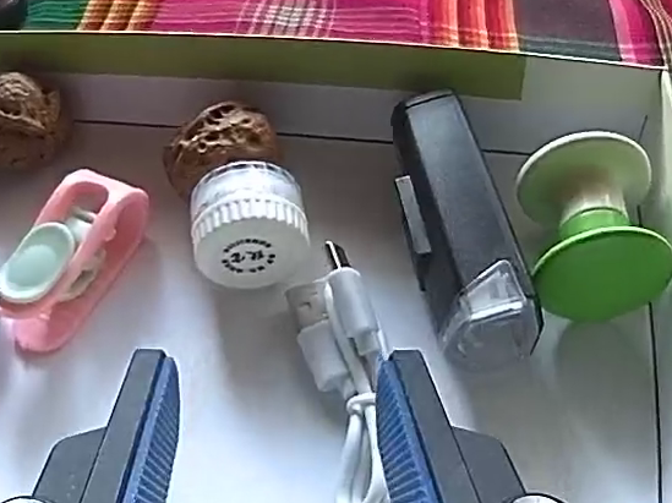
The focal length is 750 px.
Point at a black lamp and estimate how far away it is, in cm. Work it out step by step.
Pixel: (454, 196)
Edge pixels: (408, 248), (507, 214)
Span in the image = √((507 − 408)² + (248 − 214)²) = 105 px
Real span ≈ 2.3 cm
Distance from the camera = focal length × real span / span in the image = 750 × 2.3 / 105 = 16.4 cm
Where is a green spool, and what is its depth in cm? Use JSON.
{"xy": [595, 220], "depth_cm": 15.4}
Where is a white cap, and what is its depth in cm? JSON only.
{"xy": [249, 220], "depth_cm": 16.6}
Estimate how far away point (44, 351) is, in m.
0.176
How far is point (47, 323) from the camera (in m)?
0.179
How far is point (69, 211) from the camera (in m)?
0.184
